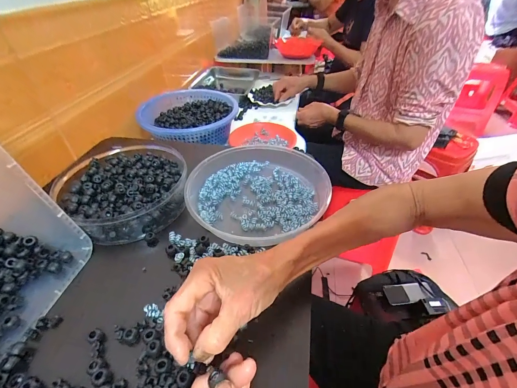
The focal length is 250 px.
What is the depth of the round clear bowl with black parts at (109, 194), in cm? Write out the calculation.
Endpoints: (48, 193), (184, 193)
Real size: about 23.0 cm
Apparent size = 184 - 48 = 136 px
Distance = focal length * real size / apparent size = 250 * 23.0 / 136 = 42.3 cm
